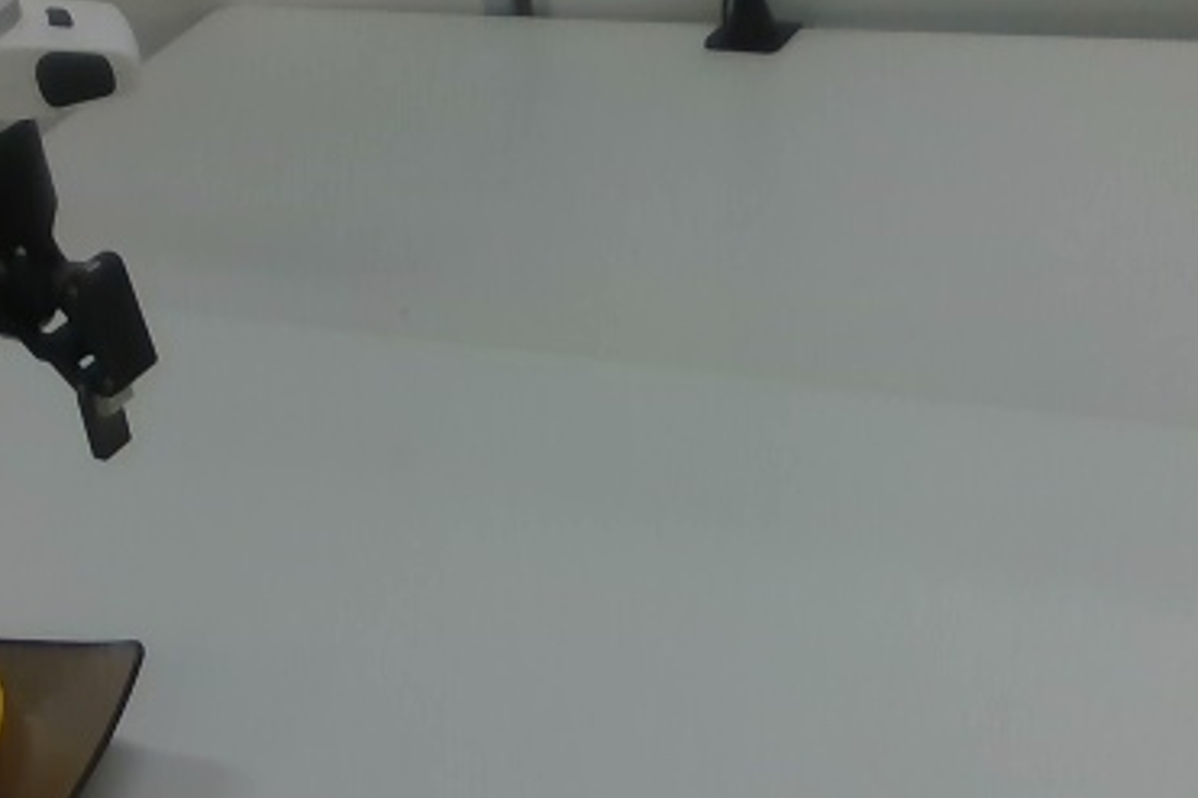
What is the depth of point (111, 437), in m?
0.92
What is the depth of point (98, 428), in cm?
91.8
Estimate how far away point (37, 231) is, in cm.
87.4
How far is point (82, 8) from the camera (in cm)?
86.4
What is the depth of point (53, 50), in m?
0.83
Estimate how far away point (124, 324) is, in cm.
88.5
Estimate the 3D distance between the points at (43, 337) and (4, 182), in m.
0.08
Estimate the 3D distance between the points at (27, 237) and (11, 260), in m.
0.01
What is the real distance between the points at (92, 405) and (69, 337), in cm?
3.4
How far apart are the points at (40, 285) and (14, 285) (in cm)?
1.5
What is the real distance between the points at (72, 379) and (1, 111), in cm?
13.3
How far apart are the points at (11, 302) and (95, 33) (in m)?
0.13
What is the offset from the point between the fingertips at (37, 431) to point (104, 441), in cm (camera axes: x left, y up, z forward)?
-4.0, -0.5, -3.3
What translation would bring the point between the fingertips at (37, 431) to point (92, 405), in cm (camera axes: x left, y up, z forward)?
-3.6, 1.2, -4.5
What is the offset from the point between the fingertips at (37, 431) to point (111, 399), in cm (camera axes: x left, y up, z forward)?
-4.4, 1.5, -3.9
